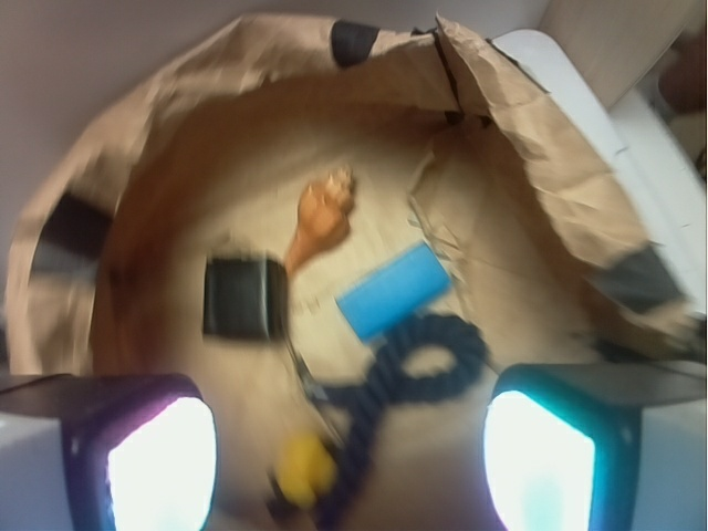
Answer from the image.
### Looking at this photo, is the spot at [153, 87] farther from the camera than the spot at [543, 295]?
no

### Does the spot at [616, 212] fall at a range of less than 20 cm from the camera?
yes

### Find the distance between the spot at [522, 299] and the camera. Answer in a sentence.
The camera is 20.3 cm from the spot at [522, 299].

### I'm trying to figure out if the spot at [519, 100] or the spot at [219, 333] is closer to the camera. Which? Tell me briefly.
The spot at [519, 100], it seems.

